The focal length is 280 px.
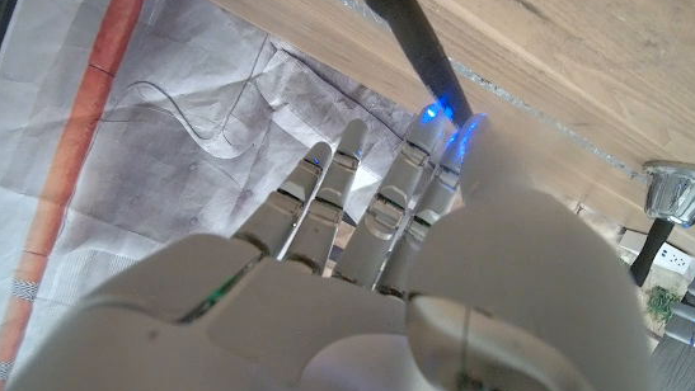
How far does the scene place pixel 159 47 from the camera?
0.508m

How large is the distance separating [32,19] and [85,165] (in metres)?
0.207

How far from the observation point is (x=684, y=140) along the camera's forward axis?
0.762 ft

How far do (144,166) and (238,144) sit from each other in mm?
164

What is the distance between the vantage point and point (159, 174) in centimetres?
53.2

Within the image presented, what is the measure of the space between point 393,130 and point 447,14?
348 mm

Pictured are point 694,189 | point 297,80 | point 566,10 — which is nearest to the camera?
point 566,10

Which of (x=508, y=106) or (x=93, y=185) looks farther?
(x=93, y=185)

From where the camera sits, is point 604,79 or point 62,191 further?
point 62,191

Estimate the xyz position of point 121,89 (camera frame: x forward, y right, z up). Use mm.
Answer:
(513, -378, 163)

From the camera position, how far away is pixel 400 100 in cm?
52.8

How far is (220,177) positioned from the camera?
21.33 inches

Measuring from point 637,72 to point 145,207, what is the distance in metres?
0.673

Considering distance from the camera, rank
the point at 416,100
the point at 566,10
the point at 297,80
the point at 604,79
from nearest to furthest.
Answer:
the point at 566,10 → the point at 604,79 → the point at 416,100 → the point at 297,80

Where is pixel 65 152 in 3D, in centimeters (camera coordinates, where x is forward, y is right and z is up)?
(51.5, -47.2, 6.4)

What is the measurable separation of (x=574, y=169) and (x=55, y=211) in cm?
88.0

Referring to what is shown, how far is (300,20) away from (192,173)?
1.036 feet

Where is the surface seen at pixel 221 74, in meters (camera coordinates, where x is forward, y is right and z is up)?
(0.522, -0.218, 0.195)

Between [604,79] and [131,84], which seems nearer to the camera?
[604,79]

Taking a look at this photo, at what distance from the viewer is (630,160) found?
12.39 inches

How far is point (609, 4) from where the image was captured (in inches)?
5.99

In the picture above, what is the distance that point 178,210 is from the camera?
1.779ft

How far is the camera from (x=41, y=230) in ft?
1.725
